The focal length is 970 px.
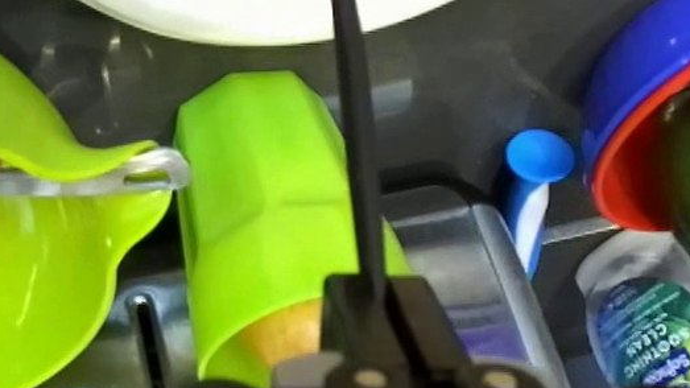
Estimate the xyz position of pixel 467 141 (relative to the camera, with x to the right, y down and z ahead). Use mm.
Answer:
(55, -23, 457)

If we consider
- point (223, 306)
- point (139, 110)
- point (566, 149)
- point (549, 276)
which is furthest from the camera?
point (549, 276)

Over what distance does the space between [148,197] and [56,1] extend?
0.082 meters

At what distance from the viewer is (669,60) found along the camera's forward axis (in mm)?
386

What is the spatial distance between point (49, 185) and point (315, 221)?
0.091 metres

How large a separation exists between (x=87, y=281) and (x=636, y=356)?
13.52 inches

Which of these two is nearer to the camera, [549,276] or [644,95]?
[644,95]

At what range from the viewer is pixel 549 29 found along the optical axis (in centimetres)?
41.1

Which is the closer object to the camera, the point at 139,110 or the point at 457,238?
the point at 139,110

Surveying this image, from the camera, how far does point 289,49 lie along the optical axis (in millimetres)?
376

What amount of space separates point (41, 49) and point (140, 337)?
12.6 centimetres

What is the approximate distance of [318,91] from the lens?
401 mm

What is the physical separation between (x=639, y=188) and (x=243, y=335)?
8.42 inches

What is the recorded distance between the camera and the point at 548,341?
16.07 inches

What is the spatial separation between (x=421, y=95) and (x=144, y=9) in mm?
149

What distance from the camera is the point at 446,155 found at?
0.462 m

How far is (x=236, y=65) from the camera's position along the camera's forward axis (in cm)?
37.5

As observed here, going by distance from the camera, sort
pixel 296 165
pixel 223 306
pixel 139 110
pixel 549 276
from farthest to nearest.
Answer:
pixel 549 276 > pixel 139 110 > pixel 296 165 > pixel 223 306

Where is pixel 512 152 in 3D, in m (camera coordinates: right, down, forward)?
(0.075, -0.018, 0.458)

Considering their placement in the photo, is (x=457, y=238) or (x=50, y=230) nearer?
(x=50, y=230)

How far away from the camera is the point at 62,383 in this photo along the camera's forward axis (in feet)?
1.232

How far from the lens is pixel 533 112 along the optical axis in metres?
0.455

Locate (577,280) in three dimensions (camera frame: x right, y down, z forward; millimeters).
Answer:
(137, 52, 603)
